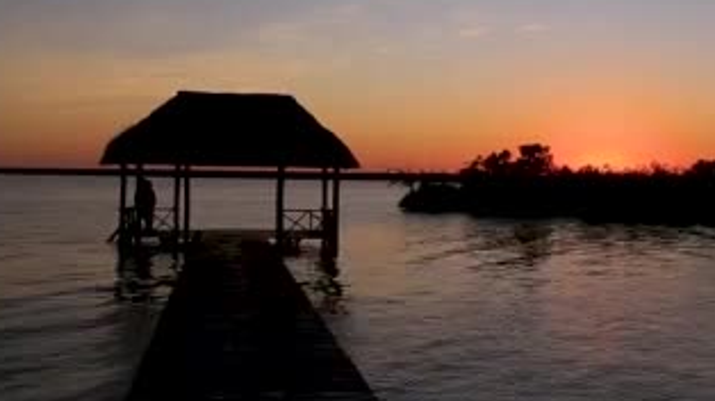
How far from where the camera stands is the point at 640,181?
216ft

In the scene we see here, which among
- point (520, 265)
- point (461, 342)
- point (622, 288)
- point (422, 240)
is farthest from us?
point (422, 240)

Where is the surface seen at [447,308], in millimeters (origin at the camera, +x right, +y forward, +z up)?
(2294, 22356, -2713)

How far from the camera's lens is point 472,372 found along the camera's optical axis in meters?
15.4

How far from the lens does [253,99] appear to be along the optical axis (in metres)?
29.3

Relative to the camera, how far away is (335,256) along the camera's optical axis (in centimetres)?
3278

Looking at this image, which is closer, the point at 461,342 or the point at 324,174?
the point at 461,342

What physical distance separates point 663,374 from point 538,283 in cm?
1186

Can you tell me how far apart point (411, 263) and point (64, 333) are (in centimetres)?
1675

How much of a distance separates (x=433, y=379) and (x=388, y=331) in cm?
445

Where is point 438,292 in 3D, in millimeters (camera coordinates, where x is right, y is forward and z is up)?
(2318, 25091, -2597)

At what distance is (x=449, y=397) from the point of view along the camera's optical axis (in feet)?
45.0

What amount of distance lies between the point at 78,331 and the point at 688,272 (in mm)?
21153

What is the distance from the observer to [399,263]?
33.6 meters

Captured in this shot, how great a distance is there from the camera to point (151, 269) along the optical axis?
97.3 ft

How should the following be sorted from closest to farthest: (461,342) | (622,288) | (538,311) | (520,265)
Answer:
(461,342)
(538,311)
(622,288)
(520,265)

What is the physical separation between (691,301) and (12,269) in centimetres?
2172

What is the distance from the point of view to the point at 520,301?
2367 cm

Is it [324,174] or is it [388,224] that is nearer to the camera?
[324,174]

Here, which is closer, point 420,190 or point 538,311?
point 538,311

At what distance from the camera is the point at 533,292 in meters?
25.4

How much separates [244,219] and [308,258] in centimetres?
3248

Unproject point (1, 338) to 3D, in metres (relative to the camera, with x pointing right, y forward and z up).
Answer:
(-7.12, 18.35, -2.74)
